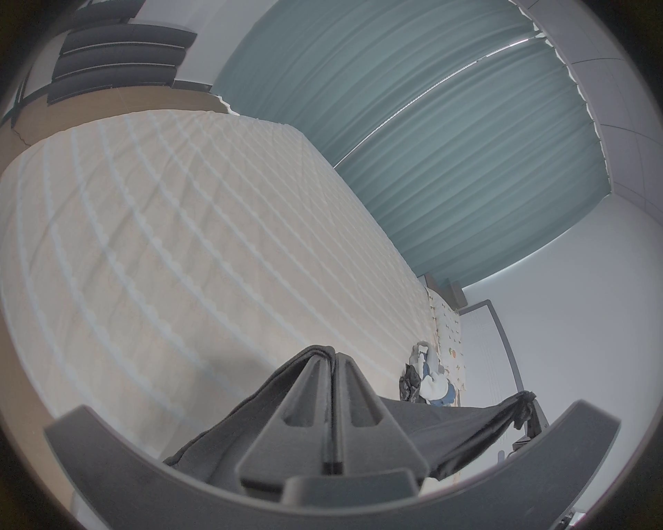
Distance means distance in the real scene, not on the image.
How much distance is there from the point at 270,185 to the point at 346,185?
2.367 feet

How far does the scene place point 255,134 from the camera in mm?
604

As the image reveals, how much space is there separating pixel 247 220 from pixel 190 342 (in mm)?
288

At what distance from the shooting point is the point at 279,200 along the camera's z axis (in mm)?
518

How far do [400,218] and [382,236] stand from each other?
0.464 meters

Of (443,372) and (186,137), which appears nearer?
(186,137)

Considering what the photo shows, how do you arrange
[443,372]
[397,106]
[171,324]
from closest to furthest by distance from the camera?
[171,324] → [443,372] → [397,106]

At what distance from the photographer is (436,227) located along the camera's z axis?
4.568 ft

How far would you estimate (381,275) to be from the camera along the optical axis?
0.816m

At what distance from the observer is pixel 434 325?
106.9cm

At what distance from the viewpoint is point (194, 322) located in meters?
0.225

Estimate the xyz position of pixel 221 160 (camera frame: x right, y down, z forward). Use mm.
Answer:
(-306, -293, 410)

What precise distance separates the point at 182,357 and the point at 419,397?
2.290 ft

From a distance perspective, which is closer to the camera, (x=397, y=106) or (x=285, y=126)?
(x=285, y=126)

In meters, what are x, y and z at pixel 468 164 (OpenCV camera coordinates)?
(1.045, -0.767, 1.042)

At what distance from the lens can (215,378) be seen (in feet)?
0.682

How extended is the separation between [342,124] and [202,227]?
1.387 metres

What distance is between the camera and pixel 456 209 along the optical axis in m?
1.258

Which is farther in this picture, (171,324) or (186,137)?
(186,137)

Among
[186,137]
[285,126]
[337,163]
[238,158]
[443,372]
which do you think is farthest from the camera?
[337,163]

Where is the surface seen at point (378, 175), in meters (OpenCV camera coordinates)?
(0.386, -0.720, 1.323)

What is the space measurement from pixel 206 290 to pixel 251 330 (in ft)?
0.342

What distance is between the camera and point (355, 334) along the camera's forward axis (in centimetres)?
48.6
